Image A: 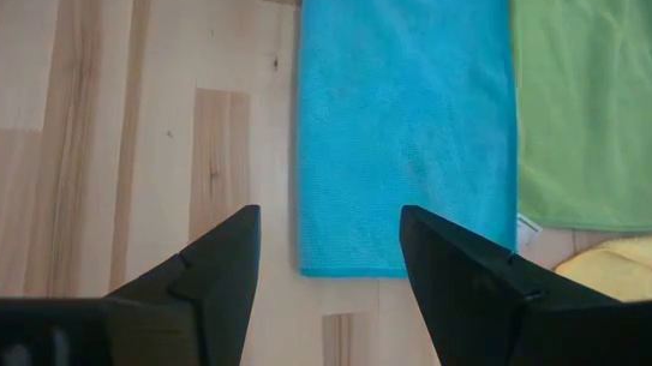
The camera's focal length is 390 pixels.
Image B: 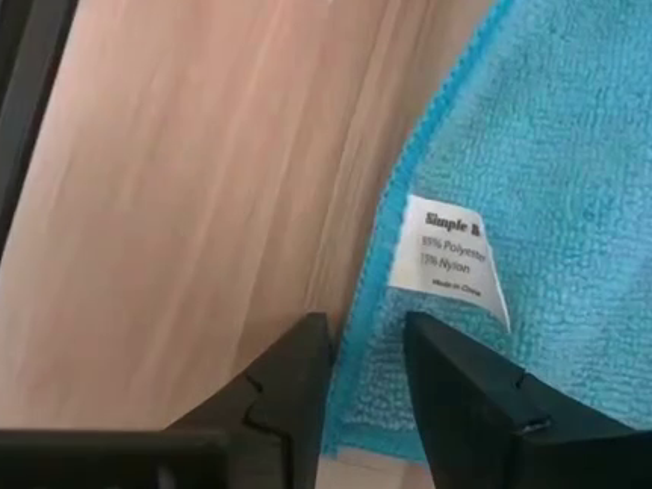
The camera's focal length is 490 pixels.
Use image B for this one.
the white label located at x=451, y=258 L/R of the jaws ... right
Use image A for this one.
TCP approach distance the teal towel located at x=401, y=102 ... 8.2 inches
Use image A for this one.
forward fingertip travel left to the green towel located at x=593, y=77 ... 11.6 inches
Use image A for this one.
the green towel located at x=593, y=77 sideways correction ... right by 11.4 inches
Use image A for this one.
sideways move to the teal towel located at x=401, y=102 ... right by 2.9 inches
